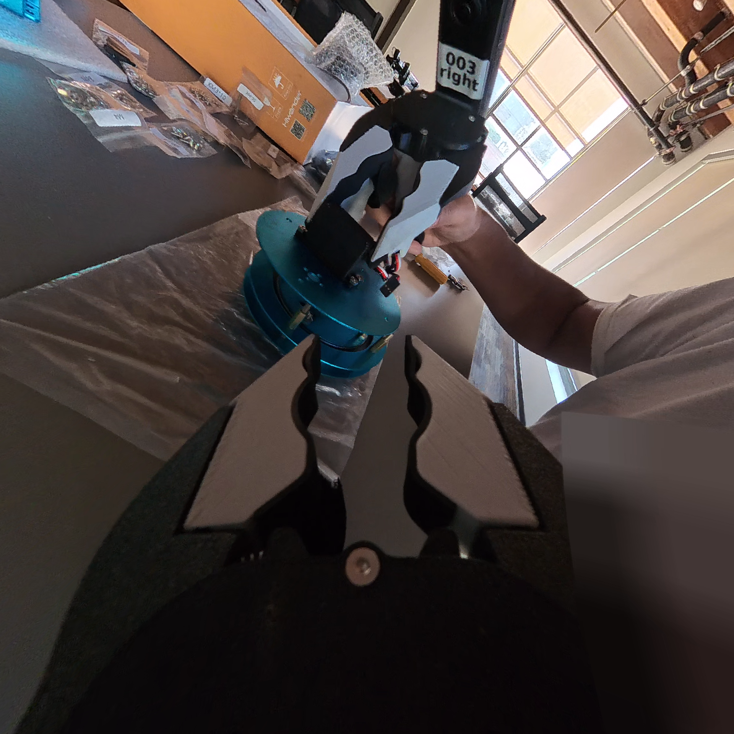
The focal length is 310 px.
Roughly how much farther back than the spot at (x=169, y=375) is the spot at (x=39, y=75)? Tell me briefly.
I'd say 53 millimetres.
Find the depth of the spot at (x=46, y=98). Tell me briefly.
Looks like 202 millimetres.
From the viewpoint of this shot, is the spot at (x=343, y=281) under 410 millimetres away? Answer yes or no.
Yes
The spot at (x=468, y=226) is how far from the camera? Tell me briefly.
Somewhere near 307 millimetres.
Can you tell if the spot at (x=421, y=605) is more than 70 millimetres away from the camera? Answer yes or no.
No
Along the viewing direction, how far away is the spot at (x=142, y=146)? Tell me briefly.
The camera is 234 millimetres from the spot at (x=142, y=146).
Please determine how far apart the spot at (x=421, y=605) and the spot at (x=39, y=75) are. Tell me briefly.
I'd say 366 millimetres.
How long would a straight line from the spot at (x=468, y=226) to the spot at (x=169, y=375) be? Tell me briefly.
Approximately 290 millimetres.
